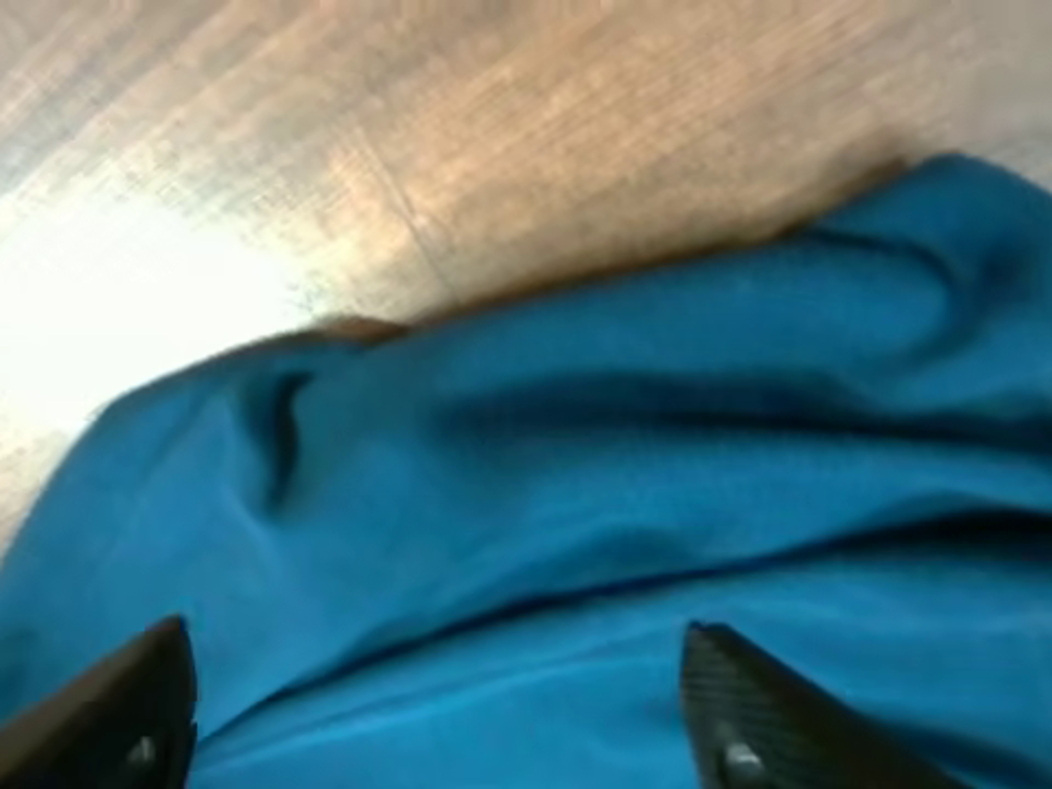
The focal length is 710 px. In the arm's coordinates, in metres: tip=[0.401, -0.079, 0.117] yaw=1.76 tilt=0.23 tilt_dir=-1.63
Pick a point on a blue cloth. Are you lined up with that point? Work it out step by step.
Blue cloth: at (803, 439)
Going straight down, the gripper lands at: (546, 371)
Offset right in the picture: about 0.068 m
Offset up in the picture: about -0.012 m
Picture right, in the arm's axes = (cos(yaw), sin(yaw)) = (cos(1.76), sin(1.76)) = (-0.188, 0.982)
Picture up, in the arm's axes = (-sin(yaw), cos(yaw)) = (-0.982, -0.188)
Move = offset right * picture right + offset up * picture up = 0.068 * (-0.188, 0.982) + (-0.012) * (-0.982, -0.188) = (-0.001, 0.069) m
Target = tip + move = (0.401, -0.079) + (-0.001, 0.069) = (0.400, -0.010) m
Distance to move = sqrt((-0.001)^2 + 0.069^2) = 0.069 m
Lined up (within 0.02 m)? 0.069 >= 0.02, so no
